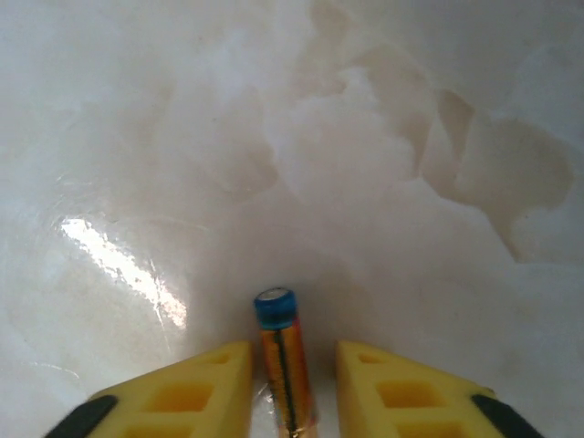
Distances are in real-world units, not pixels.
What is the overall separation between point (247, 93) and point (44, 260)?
65mm

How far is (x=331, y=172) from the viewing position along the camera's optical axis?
86mm

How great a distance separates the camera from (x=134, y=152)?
8.5cm

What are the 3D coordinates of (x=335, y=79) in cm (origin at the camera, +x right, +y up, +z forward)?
(1.0, 3.3, 8.3)

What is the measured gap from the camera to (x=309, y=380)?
9.4 cm

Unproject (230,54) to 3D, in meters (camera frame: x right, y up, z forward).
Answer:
(-0.014, 0.039, 0.082)

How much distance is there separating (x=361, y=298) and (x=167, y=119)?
0.064m

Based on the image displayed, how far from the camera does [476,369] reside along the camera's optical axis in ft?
0.308

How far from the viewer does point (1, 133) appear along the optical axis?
0.277ft

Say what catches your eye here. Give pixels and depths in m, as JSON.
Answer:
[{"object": "battery", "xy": [276, 319], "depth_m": 0.084}]

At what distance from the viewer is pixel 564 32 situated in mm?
82

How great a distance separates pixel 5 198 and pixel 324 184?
0.078m

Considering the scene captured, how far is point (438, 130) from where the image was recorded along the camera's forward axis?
8.5cm

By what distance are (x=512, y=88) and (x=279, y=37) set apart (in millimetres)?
56

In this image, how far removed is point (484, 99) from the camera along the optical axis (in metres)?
0.084
